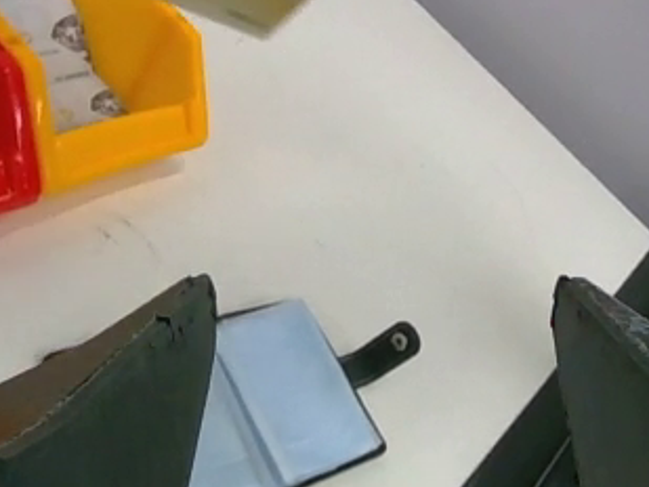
Find out if the spot at (551, 223) is farther than 110 centimeters from the camera
(A) Yes (B) No
(B) No

Tell me the distance between the camera and the spot at (500, 473).
(A) 93.8 centimeters (B) 176.0 centimeters (C) 330.2 centimeters (D) 50.0 centimeters
(D) 50.0 centimeters

Am I right that the spot at (129, 103) is closer to the camera than the spot at (538, 307), or not?
(A) No (B) Yes
(B) Yes

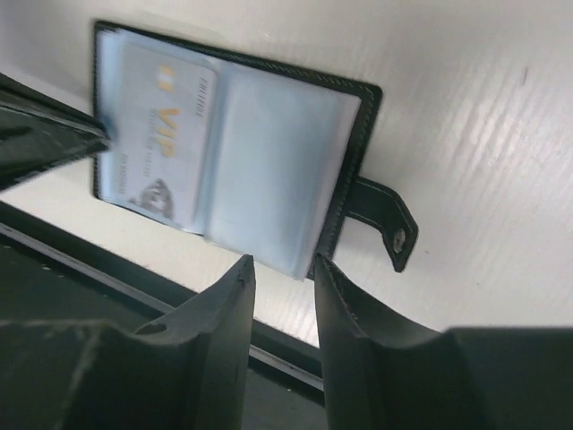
Find out if the spot at (292, 415) is farther than 11 centimeters from the camera
(A) No (B) Yes
(B) Yes

Tell me the distance between the camera and the spot at (59, 142).
(A) 26.0 centimeters (B) 17.6 centimeters
(B) 17.6 centimeters

Am I right that the spot at (353, 33) is closer to the camera than the spot at (340, 262), or not?
(A) Yes (B) No
(A) Yes

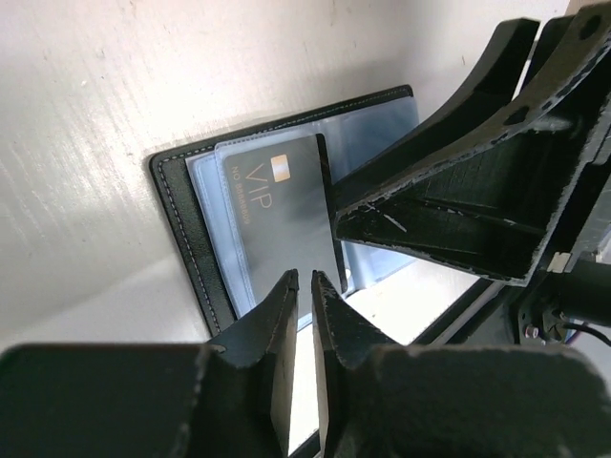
Find out if the spot at (178, 52) is farther than 31 centimeters from the camera
(A) No (B) Yes
(A) No

Tell me the distance between the camera and the spot at (238, 98).
(A) 28.3 centimeters (B) 15.8 centimeters
(B) 15.8 centimeters

Am I right that the spot at (349, 275) is closer to the camera than the spot at (112, 77), or not?
(A) Yes (B) No
(B) No

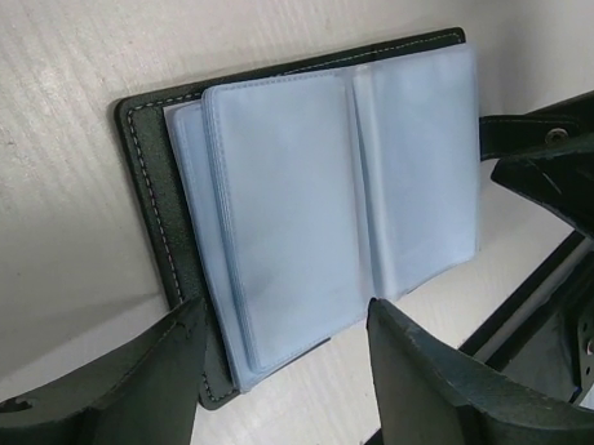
Find out if the spot at (328, 298) is farther than 7 centimeters from the camera
(A) No (B) Yes
(B) Yes

Tell me the distance between the camera and the spot at (83, 256).
(A) 6.0 centimeters (B) 13.7 centimeters (C) 20.8 centimeters (D) 9.0 centimeters
(B) 13.7 centimeters

Am I right that the spot at (253, 163) is closer to the camera than the spot at (187, 441), or not?
(A) Yes (B) No
(B) No

